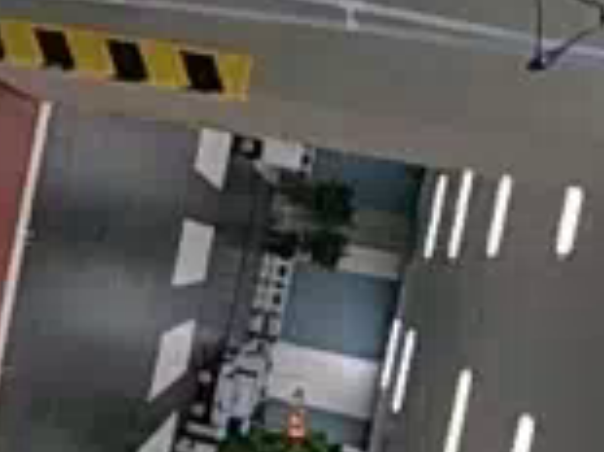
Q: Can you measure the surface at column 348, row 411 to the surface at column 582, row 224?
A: 8.74 metres.
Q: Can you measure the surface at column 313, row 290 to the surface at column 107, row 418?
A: 9.42 metres.
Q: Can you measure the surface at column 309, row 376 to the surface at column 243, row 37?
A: 12.53 metres.
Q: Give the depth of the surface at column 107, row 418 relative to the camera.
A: 5.00 metres.
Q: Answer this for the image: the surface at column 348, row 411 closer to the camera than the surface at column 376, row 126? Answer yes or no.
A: No.
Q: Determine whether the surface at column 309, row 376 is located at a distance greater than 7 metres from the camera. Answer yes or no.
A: Yes.
